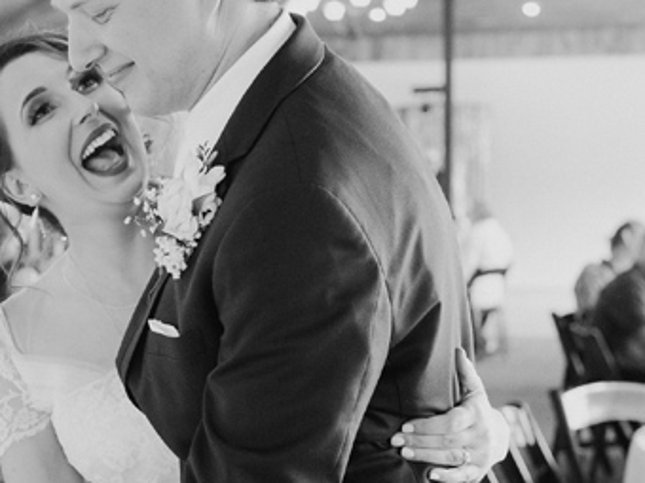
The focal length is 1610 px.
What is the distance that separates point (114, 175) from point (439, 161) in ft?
61.2

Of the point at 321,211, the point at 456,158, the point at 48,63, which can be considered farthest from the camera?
the point at 456,158

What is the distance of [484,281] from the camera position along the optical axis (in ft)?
47.8

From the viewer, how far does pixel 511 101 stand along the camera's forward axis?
68.7 ft

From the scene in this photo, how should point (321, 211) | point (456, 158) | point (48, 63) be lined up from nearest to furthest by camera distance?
point (321, 211)
point (48, 63)
point (456, 158)

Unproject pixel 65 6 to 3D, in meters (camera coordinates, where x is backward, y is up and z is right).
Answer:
(-1.43, 0.21, -0.23)

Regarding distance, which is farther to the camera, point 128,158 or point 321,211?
point 128,158

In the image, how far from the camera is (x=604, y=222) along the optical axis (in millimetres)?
20948

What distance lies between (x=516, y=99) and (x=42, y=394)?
63.0 ft

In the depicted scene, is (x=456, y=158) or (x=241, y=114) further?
(x=456, y=158)

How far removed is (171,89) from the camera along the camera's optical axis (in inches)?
57.5

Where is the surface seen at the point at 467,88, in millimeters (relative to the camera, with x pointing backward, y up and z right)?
(-20982, 1929, 1808)

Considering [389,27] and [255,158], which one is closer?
[255,158]

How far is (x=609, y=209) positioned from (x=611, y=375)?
44.4 ft

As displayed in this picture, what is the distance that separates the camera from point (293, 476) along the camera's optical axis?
51.3 inches

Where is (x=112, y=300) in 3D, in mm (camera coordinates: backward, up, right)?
(-2121, -77, -277)

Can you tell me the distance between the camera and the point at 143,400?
1475mm

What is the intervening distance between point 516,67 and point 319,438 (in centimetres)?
1985

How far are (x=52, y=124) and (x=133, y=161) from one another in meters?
0.12

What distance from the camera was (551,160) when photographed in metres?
20.9

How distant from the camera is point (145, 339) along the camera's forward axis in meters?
1.45

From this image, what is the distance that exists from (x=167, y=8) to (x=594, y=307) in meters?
7.02

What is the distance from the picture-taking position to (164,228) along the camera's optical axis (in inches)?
55.8
